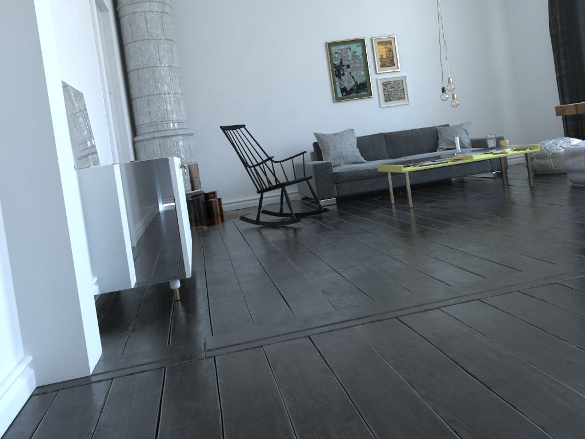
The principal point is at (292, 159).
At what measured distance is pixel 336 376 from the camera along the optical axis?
149 cm

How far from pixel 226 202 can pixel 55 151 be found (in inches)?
188

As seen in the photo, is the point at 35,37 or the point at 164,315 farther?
the point at 164,315

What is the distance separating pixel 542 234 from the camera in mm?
2887

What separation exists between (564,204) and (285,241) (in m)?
2.07

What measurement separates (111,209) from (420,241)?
184cm

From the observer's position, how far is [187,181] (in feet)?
19.0

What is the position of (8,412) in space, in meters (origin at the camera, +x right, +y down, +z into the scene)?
(-0.83, 0.74, 1.47)

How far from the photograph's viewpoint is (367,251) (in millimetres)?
3078

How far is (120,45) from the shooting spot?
6009 millimetres

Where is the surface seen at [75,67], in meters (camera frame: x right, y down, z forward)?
(-1.40, -0.60, 3.25)

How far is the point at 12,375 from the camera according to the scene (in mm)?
1552

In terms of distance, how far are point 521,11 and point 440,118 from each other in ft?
5.99

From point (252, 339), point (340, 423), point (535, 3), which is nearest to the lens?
point (340, 423)

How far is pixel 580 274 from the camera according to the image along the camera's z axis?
210cm

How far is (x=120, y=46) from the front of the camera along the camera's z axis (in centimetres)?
605

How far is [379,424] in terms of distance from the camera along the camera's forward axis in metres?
1.21

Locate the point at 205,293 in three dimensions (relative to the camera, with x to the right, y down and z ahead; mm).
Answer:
(-457, 702, 2636)

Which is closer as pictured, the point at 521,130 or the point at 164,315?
the point at 164,315

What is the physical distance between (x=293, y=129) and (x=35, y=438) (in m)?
5.47

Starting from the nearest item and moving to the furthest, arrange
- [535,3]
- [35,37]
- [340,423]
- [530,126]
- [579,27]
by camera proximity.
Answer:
1. [340,423]
2. [35,37]
3. [579,27]
4. [535,3]
5. [530,126]

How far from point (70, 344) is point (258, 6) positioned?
218 inches

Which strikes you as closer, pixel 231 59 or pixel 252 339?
pixel 252 339
